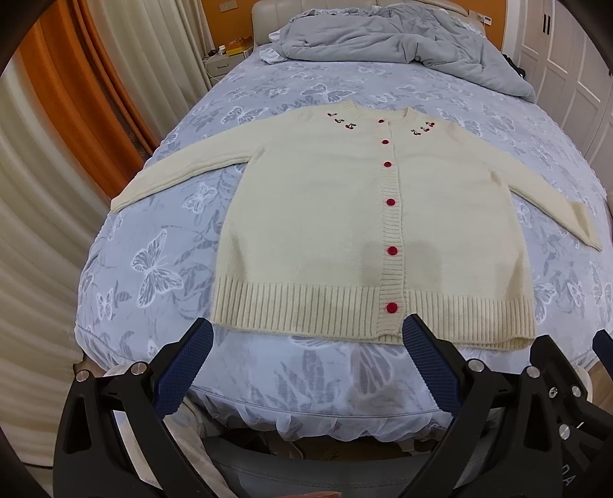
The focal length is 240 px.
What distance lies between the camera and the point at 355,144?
16.50 inches

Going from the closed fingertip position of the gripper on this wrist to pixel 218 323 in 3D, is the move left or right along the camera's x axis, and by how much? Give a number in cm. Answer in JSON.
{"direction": "left", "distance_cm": 10.8}

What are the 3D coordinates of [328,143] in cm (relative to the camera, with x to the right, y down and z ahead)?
(4.5, -21.0, 43.4)

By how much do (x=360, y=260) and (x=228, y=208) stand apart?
0.754 ft

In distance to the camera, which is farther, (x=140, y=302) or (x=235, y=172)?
(x=235, y=172)

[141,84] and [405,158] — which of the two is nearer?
[405,158]

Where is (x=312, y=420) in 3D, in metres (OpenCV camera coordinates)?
(0.008, 0.203, 0.229)

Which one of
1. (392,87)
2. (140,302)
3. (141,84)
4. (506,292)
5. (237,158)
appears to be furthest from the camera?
(141,84)

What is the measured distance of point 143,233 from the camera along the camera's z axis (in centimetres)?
37.6

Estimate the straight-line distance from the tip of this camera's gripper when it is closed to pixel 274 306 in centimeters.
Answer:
16.2

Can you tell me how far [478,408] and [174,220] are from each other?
0.453 m

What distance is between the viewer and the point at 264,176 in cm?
39.6

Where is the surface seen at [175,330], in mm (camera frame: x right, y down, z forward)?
(-179, 111, 278)

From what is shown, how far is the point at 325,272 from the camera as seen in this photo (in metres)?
0.291

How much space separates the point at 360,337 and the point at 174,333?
24.4 centimetres

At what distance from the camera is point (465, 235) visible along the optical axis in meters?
0.292

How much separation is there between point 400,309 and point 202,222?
0.324 meters

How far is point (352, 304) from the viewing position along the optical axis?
0.266 metres

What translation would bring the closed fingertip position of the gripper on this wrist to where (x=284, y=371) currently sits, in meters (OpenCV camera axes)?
(-0.025, 0.105, 0.115)

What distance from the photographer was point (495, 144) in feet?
1.364

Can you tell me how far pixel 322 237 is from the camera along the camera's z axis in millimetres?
316

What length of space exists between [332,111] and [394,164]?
238mm

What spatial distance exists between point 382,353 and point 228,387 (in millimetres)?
190

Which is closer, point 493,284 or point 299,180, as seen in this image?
point 493,284

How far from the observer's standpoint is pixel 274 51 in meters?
0.809

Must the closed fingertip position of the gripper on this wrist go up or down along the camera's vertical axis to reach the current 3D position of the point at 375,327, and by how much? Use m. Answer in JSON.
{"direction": "down", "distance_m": 0.053}

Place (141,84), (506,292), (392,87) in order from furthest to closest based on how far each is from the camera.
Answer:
(141,84) > (392,87) > (506,292)
